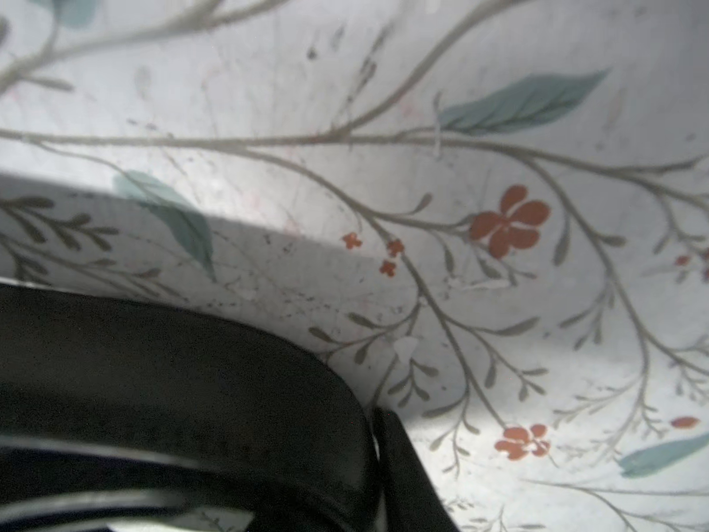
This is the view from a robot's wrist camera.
From the camera, how far is the surface at [689, 292] in mm?
About 75 millimeters
Check whether the surface at [596, 224] lies at a greater depth than the surface at [435, 449]. Return a boolean.
False
How far apart, point to point, are the surface at [409, 502] and the surface at [435, 449] in mm?
About 45 millimeters
